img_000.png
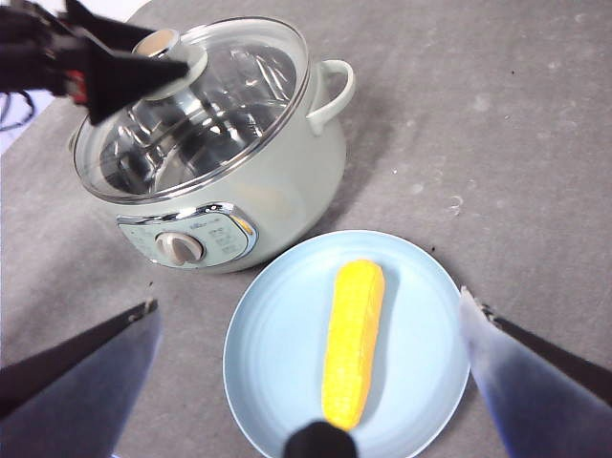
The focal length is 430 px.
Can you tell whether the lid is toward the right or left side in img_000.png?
left
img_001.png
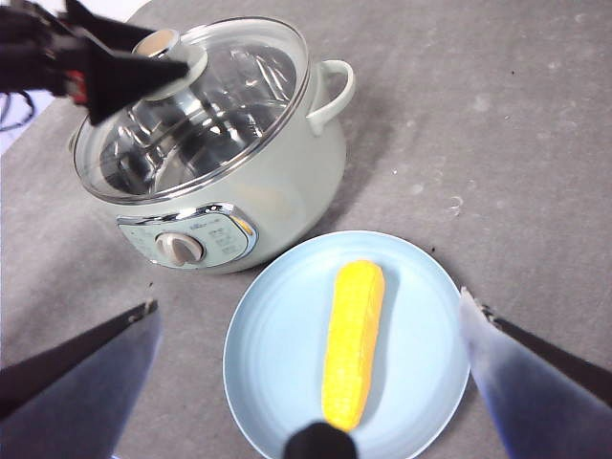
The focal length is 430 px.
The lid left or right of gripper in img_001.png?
left
